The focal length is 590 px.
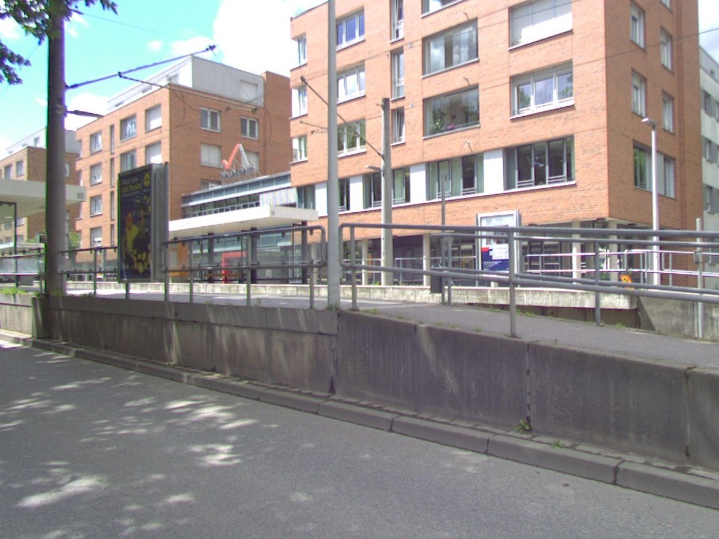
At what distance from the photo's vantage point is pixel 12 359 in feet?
36.3

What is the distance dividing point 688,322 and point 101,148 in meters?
53.1

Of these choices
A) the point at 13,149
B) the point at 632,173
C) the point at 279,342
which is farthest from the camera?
the point at 13,149

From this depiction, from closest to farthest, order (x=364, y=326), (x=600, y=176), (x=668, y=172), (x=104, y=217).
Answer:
(x=364, y=326), (x=600, y=176), (x=668, y=172), (x=104, y=217)

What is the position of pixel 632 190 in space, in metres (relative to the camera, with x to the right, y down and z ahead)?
(10.56, -2.96, 21.79)

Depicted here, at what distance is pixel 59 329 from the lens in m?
12.3

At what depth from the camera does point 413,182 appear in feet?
88.5

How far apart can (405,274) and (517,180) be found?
62.4ft

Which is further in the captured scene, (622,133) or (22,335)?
(622,133)

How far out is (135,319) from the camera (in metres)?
9.80

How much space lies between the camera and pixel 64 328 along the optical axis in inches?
475

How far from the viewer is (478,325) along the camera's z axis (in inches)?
217

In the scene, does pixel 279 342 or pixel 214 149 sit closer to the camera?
pixel 279 342

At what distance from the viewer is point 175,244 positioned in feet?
29.8

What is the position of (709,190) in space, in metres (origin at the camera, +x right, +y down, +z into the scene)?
(21.24, -4.61, 33.77)

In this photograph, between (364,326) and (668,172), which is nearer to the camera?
(364,326)

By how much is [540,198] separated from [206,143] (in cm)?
3146

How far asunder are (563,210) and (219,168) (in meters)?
32.4

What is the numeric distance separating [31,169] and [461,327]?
74.3m

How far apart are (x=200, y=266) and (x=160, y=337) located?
4.67 ft

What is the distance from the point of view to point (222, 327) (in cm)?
784

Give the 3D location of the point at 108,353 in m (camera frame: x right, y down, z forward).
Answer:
(-4.24, 1.39, 10.42)

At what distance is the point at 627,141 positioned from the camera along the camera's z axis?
21.6 meters
